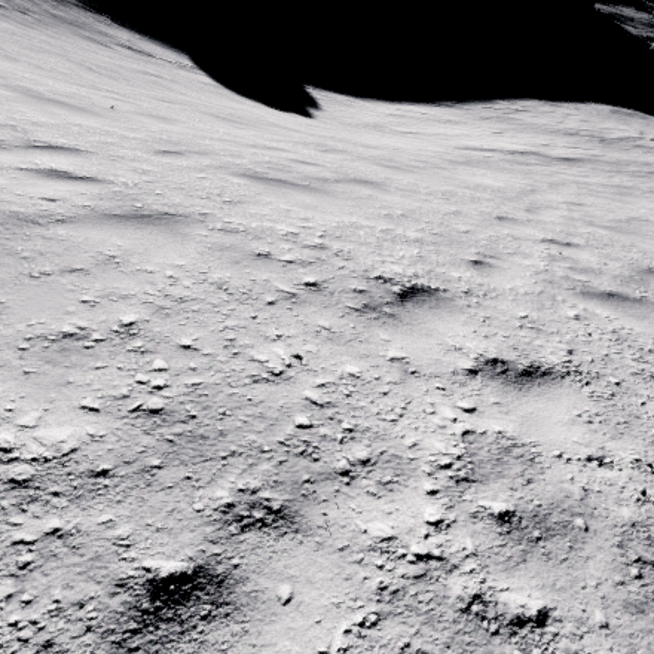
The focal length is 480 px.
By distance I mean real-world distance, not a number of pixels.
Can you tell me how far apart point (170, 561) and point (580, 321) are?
365 cm

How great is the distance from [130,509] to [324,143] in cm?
1019

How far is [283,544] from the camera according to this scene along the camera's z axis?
166 centimetres

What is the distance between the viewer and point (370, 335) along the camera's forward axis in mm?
3040

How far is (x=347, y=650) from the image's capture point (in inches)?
54.7

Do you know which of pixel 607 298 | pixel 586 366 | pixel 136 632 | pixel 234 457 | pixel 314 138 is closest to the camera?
pixel 136 632

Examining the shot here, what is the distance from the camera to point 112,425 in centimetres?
197

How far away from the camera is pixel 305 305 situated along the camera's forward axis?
318 cm

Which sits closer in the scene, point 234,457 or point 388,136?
point 234,457

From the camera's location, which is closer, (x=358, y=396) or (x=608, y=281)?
(x=358, y=396)

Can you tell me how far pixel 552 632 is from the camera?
153cm

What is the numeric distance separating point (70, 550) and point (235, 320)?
154cm

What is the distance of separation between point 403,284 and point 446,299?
1.20 ft

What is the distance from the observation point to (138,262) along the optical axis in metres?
3.16

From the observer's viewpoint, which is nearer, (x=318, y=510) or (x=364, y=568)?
(x=364, y=568)

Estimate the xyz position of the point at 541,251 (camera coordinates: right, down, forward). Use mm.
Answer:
(2620, -904, 5675)

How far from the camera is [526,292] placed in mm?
4284

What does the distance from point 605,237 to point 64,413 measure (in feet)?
25.6

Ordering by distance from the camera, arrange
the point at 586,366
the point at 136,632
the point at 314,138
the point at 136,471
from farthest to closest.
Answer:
the point at 314,138, the point at 586,366, the point at 136,471, the point at 136,632

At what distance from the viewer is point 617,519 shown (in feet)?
6.65

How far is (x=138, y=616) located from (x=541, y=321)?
3.42m

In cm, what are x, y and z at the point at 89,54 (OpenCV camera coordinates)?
(-687, -794, 1466)

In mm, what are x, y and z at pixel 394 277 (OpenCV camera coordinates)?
(570, -405, 3922)
